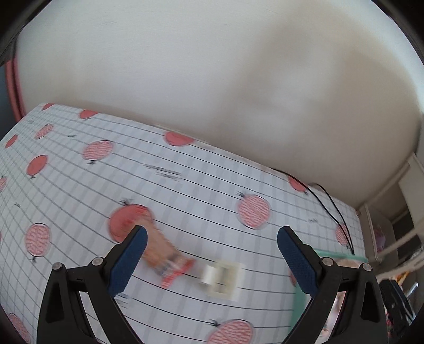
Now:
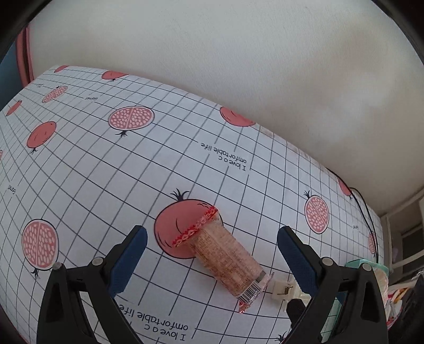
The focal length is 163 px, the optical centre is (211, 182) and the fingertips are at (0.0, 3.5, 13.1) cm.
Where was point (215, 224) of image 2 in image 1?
[146, 220]
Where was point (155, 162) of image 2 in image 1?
[112, 181]
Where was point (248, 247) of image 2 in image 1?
[173, 238]
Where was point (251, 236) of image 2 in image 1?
[177, 230]
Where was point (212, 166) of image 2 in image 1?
[150, 180]
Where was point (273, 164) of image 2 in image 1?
[206, 173]
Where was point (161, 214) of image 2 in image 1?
[113, 214]
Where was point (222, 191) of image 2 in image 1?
[156, 197]
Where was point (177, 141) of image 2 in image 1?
[127, 164]
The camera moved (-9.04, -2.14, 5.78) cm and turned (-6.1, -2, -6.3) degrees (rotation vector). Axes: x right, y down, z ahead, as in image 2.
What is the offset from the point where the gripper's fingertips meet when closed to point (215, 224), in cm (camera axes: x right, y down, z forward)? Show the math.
Same point in image 1: (146, 220)
Lens distortion: too large to triangulate
Estimated depth ~ 14.5 cm
Right of the camera = (x - centre x) * depth / focal length = (215 - 211) * 14.5 / 163 = 0.4 cm
Down from the camera = (y - centre y) * depth / focal length = (224 - 182) * 14.5 / 163 = 3.7 cm
From the fingertips = (right, down, depth) - fingertips = (0.4, 3.7, 14.5) - (0.0, 3.5, 13.1) = (0.4, 0.2, 1.4) cm
Is that point where the fingertips would close? maybe
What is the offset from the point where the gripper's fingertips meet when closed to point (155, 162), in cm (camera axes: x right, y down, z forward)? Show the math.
Same point in image 1: (112, 181)
Lens distortion: too large to triangulate
Estimated depth ~ 18.3 cm
Right of the camera ~ -6.5 cm
Down from the camera ~ -2.4 cm
From the fingertips = (right, down, depth) - fingertips = (-6.5, -2.4, 18.3) - (0.0, 3.5, 13.1) = (-6.5, -5.9, 5.2) cm
Is that point where the fingertips would close? no
